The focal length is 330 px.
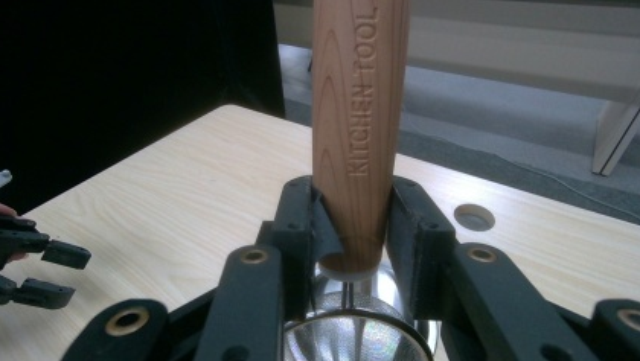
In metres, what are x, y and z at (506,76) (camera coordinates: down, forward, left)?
(-0.453, 1.442, -0.816)

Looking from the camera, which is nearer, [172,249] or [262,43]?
[172,249]

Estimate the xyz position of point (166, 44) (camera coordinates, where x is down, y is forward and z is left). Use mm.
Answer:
(-460, 1116, 520)

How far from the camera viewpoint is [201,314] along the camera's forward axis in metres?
0.067

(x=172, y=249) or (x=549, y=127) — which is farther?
(x=549, y=127)

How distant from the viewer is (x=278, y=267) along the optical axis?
66 millimetres

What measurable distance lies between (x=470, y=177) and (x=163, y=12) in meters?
1.084

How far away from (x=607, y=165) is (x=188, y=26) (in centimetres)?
182.9

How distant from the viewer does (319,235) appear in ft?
0.286

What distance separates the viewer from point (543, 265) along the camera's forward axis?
36.2 cm

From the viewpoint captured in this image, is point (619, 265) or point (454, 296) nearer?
point (454, 296)

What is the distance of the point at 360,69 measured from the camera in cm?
8.1

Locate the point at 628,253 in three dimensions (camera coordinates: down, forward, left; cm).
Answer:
(8.2, 37.1, -34.8)

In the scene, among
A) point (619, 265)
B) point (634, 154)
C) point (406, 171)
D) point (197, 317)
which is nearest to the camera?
point (197, 317)

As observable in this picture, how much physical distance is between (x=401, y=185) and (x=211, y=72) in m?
1.378

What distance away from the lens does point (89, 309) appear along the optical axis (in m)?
0.353

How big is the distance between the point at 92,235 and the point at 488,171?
155.9 centimetres

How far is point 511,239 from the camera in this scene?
0.391 meters

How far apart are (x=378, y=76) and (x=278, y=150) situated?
0.488m

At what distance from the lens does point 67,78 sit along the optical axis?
0.892 m

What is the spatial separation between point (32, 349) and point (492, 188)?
0.564 meters

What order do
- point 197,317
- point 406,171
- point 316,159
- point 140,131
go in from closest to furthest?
1. point 197,317
2. point 316,159
3. point 406,171
4. point 140,131

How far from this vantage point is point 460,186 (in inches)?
18.35
